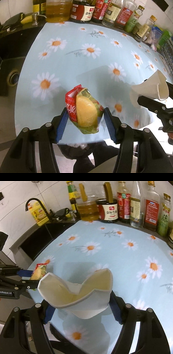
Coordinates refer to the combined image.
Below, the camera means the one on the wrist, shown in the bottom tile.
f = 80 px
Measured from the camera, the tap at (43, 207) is 45.0cm away.
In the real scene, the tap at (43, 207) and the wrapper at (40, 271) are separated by 60.8cm, point to point.
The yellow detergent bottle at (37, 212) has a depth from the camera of 49.1cm.
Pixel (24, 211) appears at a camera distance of 42.9cm.
